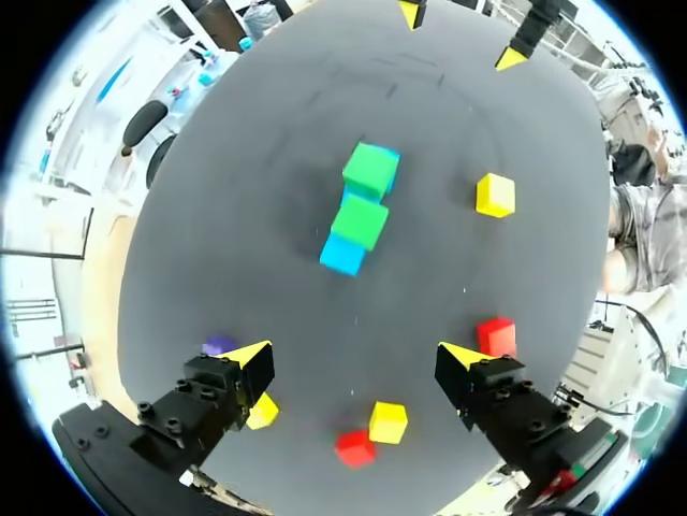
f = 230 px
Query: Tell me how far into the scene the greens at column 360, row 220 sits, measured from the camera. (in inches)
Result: Estimated at 5.9 inches.
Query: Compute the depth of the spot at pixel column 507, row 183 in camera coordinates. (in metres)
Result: 0.167 metres.
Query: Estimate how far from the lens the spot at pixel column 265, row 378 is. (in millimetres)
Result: Its depth is about 97 millimetres.
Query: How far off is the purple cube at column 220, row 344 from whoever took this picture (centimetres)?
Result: Roughly 19.5 centimetres from the viewpoint.
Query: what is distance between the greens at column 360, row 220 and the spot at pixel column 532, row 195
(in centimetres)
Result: ~21.3 centimetres
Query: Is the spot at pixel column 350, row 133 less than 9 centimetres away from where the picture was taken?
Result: No
